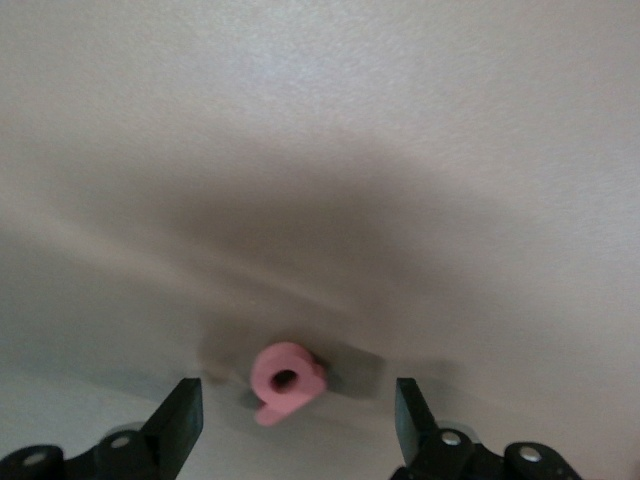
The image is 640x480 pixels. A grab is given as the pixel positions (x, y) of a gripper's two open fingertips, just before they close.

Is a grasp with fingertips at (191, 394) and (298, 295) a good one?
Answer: No

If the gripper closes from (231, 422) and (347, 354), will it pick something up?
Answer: Yes

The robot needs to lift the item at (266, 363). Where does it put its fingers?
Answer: [[238, 335], [314, 416]]

